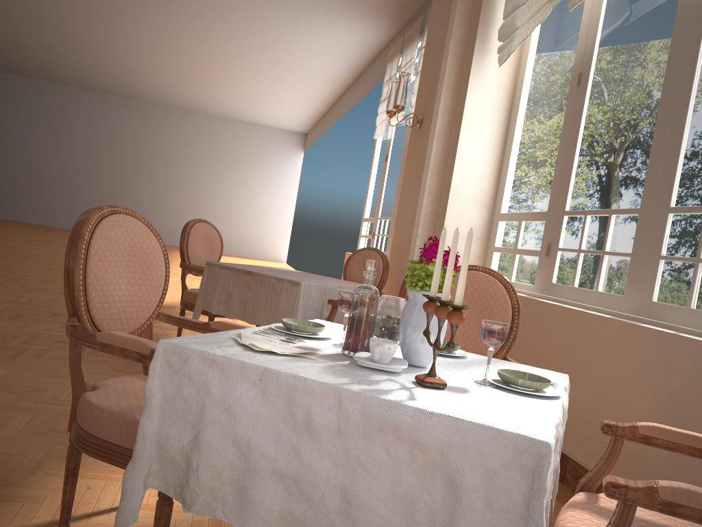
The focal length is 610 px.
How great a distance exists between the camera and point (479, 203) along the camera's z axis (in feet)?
14.3

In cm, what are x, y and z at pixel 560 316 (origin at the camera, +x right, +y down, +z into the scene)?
(105, 23, 305)

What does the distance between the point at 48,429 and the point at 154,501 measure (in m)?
0.74

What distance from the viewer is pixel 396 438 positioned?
1042 mm

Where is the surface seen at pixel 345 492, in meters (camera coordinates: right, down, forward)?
(-0.01, 0.39, 1.07)

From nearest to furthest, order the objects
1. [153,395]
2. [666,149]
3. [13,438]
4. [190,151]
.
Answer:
[153,395] < [13,438] < [666,149] < [190,151]

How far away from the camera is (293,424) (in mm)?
1121

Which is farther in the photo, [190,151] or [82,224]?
[190,151]

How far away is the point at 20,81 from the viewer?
664 inches

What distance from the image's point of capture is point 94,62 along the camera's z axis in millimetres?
13647

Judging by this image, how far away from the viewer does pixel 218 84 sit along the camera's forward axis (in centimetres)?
1386

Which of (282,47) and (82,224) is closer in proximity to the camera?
(82,224)

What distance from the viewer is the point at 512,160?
4217 mm

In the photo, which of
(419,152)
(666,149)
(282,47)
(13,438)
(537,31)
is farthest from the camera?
(282,47)

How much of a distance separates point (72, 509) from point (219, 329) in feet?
2.27

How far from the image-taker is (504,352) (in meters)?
2.21

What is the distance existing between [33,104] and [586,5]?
1716 cm

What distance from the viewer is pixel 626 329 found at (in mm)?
2548

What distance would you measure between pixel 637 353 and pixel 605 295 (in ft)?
1.82

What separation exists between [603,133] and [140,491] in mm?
2892

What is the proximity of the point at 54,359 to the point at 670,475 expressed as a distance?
3143 millimetres

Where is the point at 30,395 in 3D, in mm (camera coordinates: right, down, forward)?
(-1479, 575, 2805)

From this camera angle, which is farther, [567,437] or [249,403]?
[567,437]
